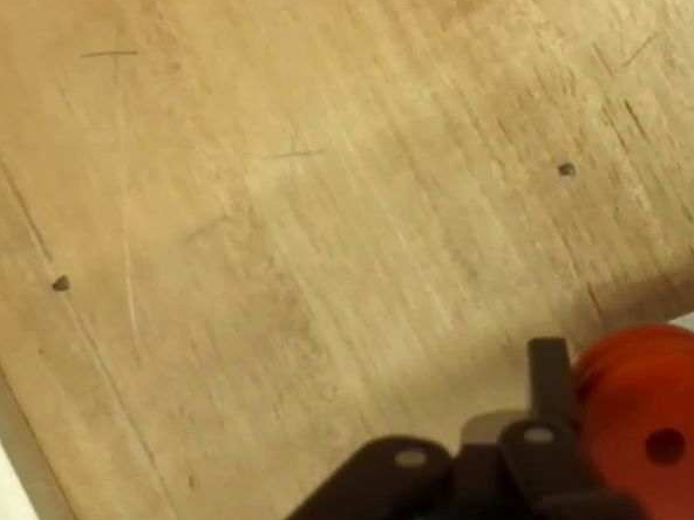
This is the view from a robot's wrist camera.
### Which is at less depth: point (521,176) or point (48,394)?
Point (521,176).

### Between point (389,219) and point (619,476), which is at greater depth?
Point (389,219).

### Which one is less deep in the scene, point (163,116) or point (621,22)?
Point (621,22).

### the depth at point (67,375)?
About 30.7cm.

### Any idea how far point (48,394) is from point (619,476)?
About 21.5cm.

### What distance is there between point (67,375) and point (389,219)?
About 12.4cm.

